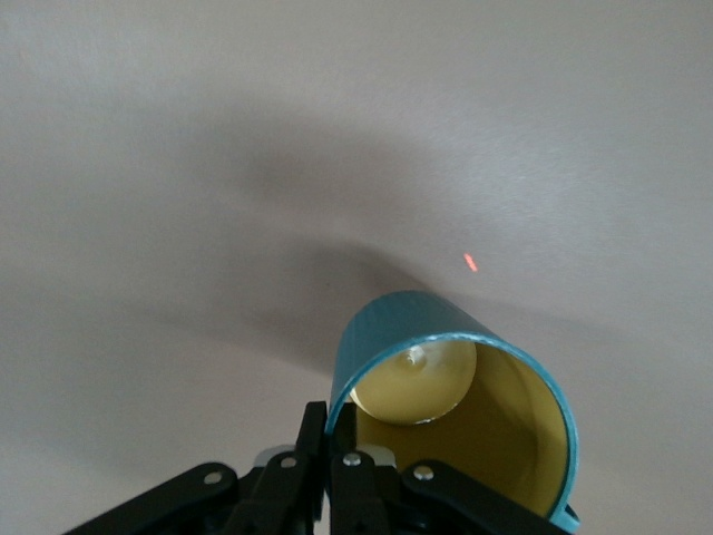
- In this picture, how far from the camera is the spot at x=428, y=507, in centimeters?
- About 10.2 centimeters from the camera.
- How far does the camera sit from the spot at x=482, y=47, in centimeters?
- The depth is 21.4 centimeters.
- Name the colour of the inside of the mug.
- Yellow
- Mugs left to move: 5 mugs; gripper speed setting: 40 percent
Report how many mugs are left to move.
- There are 5 mugs left to move.
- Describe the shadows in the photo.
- Soft, blurry shadows fall across the pale surface beside and above the mug.
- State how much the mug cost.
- Can't tell from the photo
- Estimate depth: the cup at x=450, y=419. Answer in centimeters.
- It's 21.6 centimeters away.
